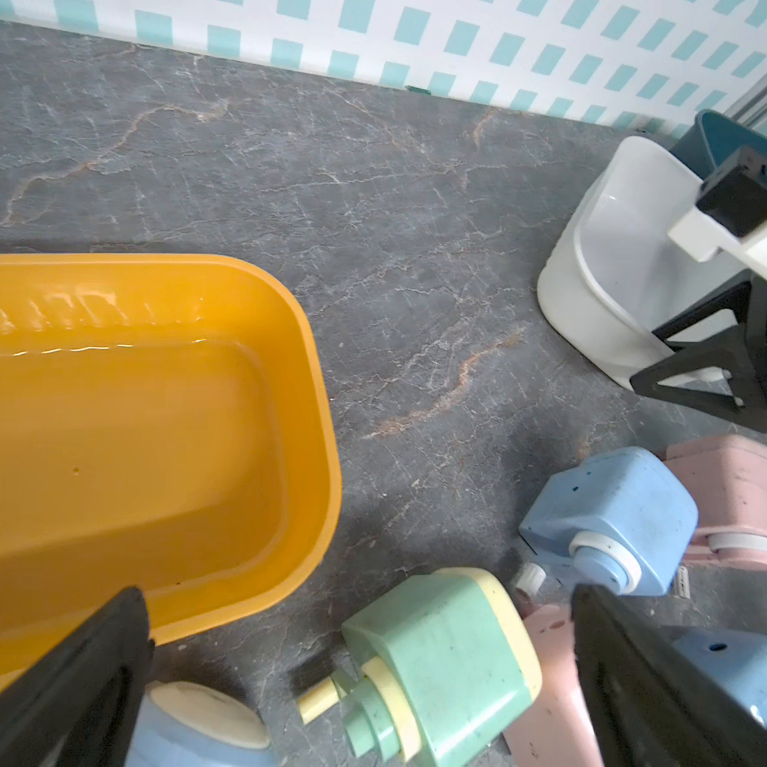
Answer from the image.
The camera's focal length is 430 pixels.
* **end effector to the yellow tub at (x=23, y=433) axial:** 12.5 cm
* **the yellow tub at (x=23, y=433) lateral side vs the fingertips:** Left
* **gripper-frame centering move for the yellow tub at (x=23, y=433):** 17.3 cm to the left, 4.0 cm down
